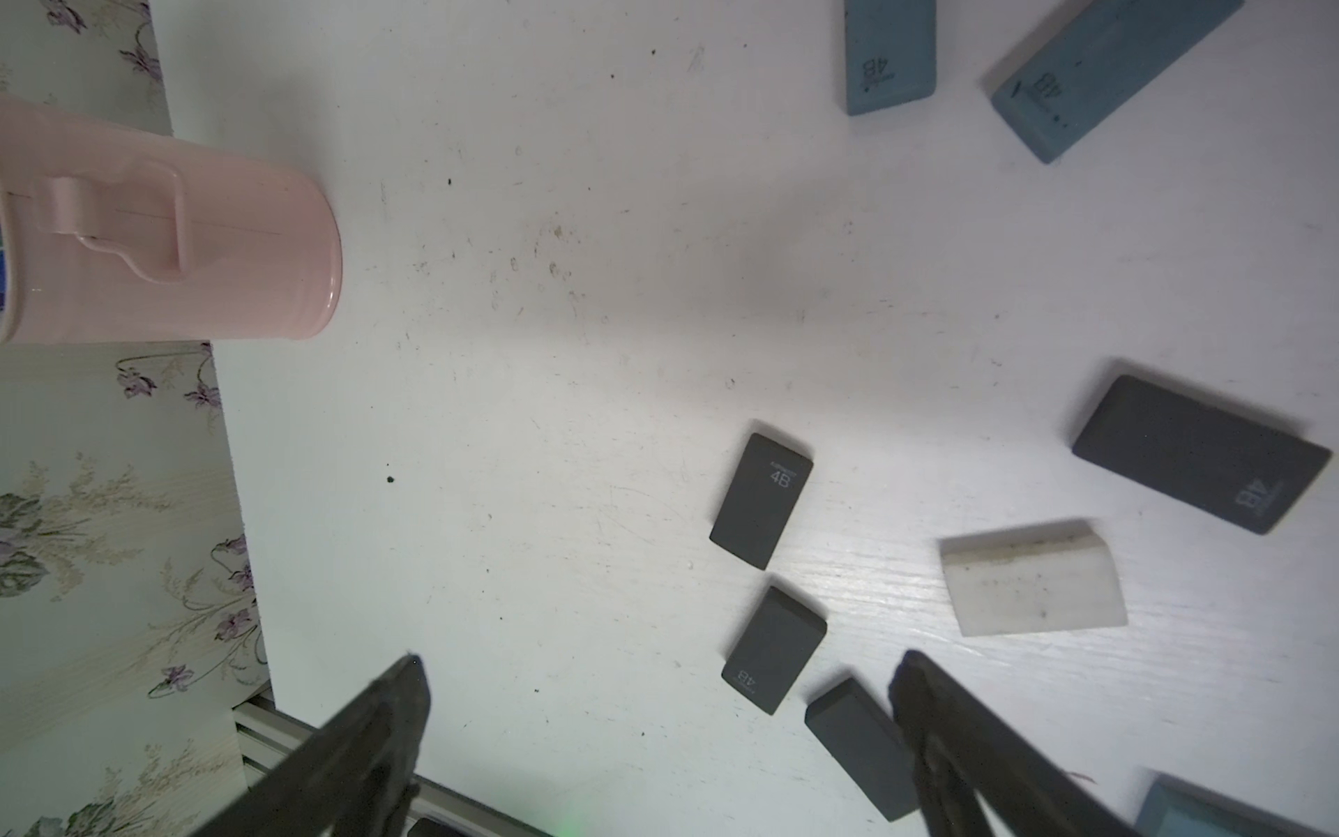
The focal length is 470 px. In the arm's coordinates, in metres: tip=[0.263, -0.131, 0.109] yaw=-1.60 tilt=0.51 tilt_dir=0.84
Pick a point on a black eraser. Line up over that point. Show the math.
Black eraser: pixel (774, 469)
Spot straight below the gripper: (757, 517)
Error right in the picture ≈ 0.005 m
Error up in the picture ≈ 0.019 m
Picture right, in the arm's axes = (cos(yaw), sin(yaw)) = (cos(-1.60), sin(-1.60)) = (-0.029, -1.000)
Picture up, in the arm's axes = (-sin(yaw), cos(yaw)) = (1.000, -0.029)
Move = error right · picture right + error up · picture up = 0.005 · (-0.029, -1.000) + 0.019 · (1.000, -0.029) = (0.019, -0.006) m
New position = tip + move = (0.263, -0.131) + (0.019, -0.006) = (0.282, -0.137) m
Length of the move = √(0.019² + (-0.006)²) = 0.01992 m
Already lined up (within 0.02 m)? 0.01992 < 0.02, so yes
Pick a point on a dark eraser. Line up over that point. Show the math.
Dark eraser: pixel (783, 635)
Spot straight below the gripper: (757, 517)
Error right in the picture ≈ 0.011 m
Error up in the picture ≈ -0.044 m
Picture right, in the arm's axes = (cos(yaw), sin(yaw)) = (cos(-1.60), sin(-1.60)) = (-0.029, -1.000)
Picture up, in the arm's axes = (-sin(yaw), cos(yaw)) = (1.000, -0.029)
Move = error right · picture right + error up · picture up = 0.011 · (-0.029, -1.000) + (-0.044) · (1.000, -0.029) = (-0.044, -0.010) m
New position = tip + move = (0.263, -0.131) + (-0.044, -0.010) = (0.219, -0.141) m
Length of the move = √((-0.044)² + (-0.010)²) = 0.045 m
Already lined up (within 0.02 m)? 0.045 ≥ 0.02, so no
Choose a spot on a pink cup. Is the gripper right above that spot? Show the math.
Pink cup: pixel (164, 239)
Spot straight below the gripper: (757, 517)
Error right in the picture ≈ -0.232 m
Error up in the picture ≈ 0.103 m
Picture right, in the arm's axes = (cos(yaw), sin(yaw)) = (cos(-1.60), sin(-1.60)) = (-0.029, -1.000)
Picture up, in the arm's axes = (-sin(yaw), cos(yaw)) = (1.000, -0.029)
Move = error right · picture right + error up · picture up = -0.232 · (-0.029, -1.000) + 0.103 · (1.000, -0.029) = (0.110, 0.229) m
New position = tip + move = (0.263, -0.131) + (0.110, 0.229) = (0.373, 0.098) m
Length of the move = √(0.110² + 0.229²) = 0.254 m
Lined up (within 0.02 m)? 0.254 ≥ 0.02, so no
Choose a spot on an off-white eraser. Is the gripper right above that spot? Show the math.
Off-white eraser: pixel (1020, 588)
Spot straight below the gripper: (757, 517)
Error right in the picture ≈ 0.083 m
Error up in the picture ≈ -0.010 m
Picture right, in the arm's axes = (cos(yaw), sin(yaw)) = (cos(-1.60), sin(-1.60)) = (-0.029, -1.000)
Picture up, in the arm's axes = (-sin(yaw), cos(yaw)) = (1.000, -0.029)
Move = error right · picture right + error up · picture up = 0.083 · (-0.029, -1.000) + (-0.010) · (1.000, -0.029) = (-0.012, -0.083) m
New position = tip + move = (0.263, -0.131) + (-0.012, -0.083) = (0.251, -0.214) m
Length of the move = √((-0.012)² + (-0.083)²) = 0.084 m
Lined up (within 0.02 m)? 0.084 ≥ 0.02, so no
